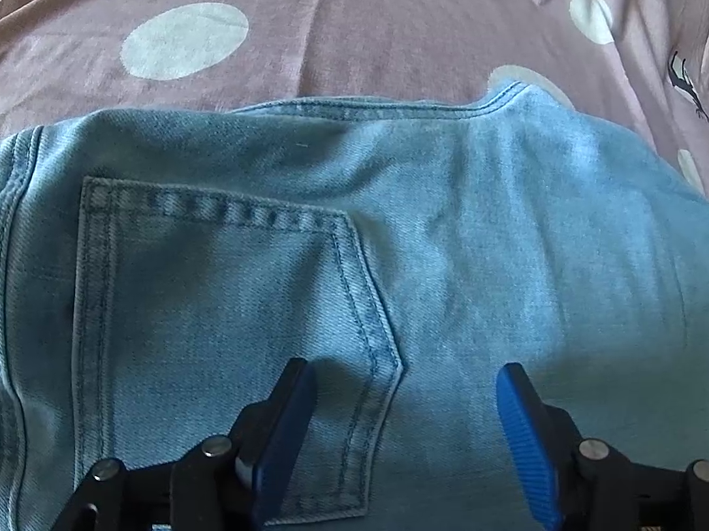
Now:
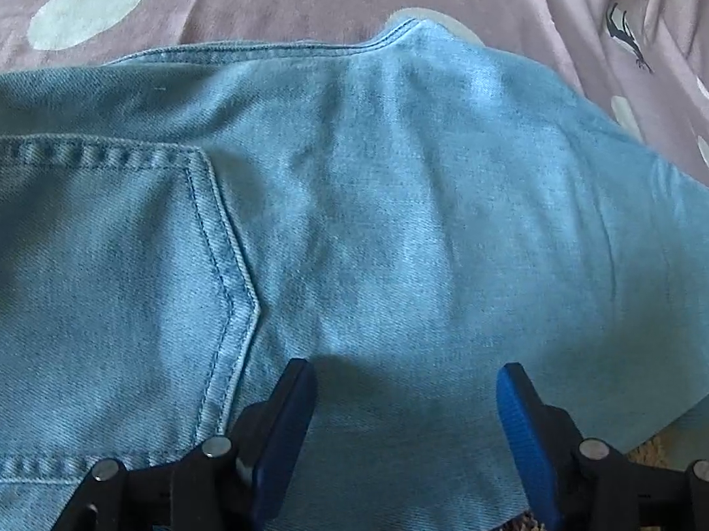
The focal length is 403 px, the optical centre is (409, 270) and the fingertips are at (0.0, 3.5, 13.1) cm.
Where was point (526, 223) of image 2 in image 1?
[618, 284]
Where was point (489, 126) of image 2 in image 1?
[586, 191]
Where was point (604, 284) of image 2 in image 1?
[678, 339]
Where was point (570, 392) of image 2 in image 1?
[643, 438]
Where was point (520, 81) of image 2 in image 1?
[614, 149]
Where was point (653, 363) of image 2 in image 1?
out of view
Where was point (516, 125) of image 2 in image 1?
[608, 190]
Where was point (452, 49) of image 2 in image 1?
[557, 116]
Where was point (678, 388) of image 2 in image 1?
out of view
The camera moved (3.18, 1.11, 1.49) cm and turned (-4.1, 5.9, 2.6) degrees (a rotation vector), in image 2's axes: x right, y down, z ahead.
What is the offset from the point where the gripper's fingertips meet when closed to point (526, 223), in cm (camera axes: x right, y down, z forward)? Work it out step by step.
Same point in image 1: (618, 284)
Lens distortion: too large to triangulate
Depth ~ 17.5 cm
Right of the camera ~ 5.3 cm
Down from the camera ~ -2.1 cm
From the fingertips = (right, down, depth) - fingertips = (5.3, -2.1, 17.5) - (0.0, 3.5, 13.1) = (5.3, -5.6, 4.4) cm
If I closed now, would that point be between the fingertips? no
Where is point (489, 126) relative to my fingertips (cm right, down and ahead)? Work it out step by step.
Same point in image 1: (586, 191)
Lens distortion: too large to triangulate
Depth ~ 18.5 cm
Right of the camera ~ 3.9 cm
Down from the camera ~ -7.1 cm
From the fingertips = (right, down, depth) - fingertips = (3.9, -7.1, 18.5) - (0.0, 3.5, 13.1) = (3.9, -10.6, 5.4) cm
If I closed now, would that point be between the fingertips? no
